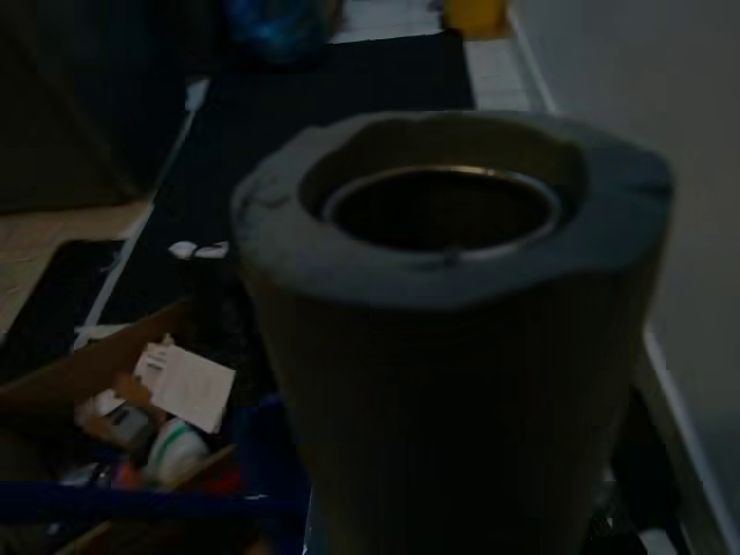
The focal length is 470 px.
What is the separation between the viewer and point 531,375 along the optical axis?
6.6 centimetres

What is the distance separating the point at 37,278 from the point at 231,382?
73.8 cm

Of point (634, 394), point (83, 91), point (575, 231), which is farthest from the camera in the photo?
point (83, 91)

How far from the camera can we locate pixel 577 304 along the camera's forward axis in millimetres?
62

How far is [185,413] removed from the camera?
70.6 centimetres

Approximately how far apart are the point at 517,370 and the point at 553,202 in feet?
0.115

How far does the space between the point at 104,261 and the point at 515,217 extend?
1.227 meters

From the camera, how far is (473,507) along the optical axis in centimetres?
8.2

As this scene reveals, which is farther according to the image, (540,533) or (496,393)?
(540,533)

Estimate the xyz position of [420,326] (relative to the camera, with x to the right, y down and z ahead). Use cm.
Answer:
(0.6, 0.7, 6.1)

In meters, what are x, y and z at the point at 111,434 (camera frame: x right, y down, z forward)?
(-0.418, 0.256, 0.754)

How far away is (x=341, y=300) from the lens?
62 millimetres

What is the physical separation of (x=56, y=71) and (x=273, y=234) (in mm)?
1151

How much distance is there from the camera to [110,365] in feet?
2.653

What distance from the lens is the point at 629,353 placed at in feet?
0.255

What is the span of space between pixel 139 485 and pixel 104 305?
19.13 inches

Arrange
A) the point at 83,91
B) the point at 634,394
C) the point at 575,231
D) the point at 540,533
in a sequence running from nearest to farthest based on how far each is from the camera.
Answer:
the point at 575,231, the point at 540,533, the point at 634,394, the point at 83,91

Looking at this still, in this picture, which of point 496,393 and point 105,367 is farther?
point 105,367

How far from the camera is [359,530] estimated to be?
0.094 meters

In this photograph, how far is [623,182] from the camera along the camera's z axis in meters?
0.075

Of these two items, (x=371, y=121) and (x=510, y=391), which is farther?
(x=371, y=121)

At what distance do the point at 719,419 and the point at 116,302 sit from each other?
110.2 centimetres

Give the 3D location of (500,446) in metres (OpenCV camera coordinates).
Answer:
(0.020, 0.027, 0.074)
